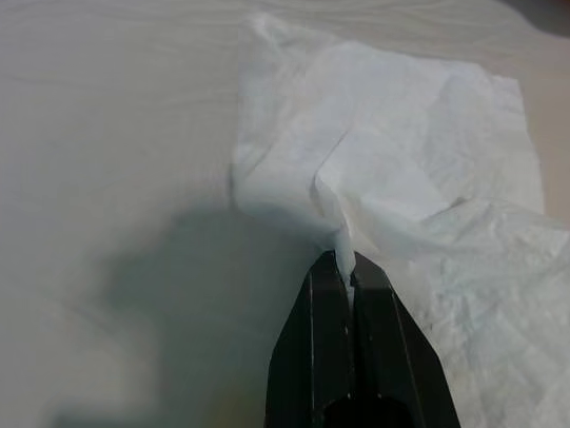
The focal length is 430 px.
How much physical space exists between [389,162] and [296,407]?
0.235ft

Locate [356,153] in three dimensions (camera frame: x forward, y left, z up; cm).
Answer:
(11.7, -2.0, 1.7)

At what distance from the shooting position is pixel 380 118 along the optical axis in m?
0.123

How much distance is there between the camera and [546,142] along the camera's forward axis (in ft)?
0.418

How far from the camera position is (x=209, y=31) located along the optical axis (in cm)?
17.8

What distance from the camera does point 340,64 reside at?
136mm

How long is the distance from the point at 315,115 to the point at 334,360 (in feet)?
0.253

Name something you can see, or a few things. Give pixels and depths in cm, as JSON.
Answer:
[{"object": "white tissue", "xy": [411, 203], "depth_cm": 10.9}]

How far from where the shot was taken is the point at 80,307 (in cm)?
12.8

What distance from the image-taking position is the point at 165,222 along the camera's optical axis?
0.135 meters

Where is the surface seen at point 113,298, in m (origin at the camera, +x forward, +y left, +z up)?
(0.127, 0.049, -0.024)

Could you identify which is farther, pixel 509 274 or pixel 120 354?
pixel 120 354

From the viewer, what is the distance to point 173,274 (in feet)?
0.414

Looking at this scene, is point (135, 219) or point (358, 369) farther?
point (135, 219)

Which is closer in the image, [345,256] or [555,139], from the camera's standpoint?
[345,256]

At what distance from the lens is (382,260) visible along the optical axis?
4.05 inches

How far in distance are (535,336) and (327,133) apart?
0.234ft

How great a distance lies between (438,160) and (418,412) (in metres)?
0.074
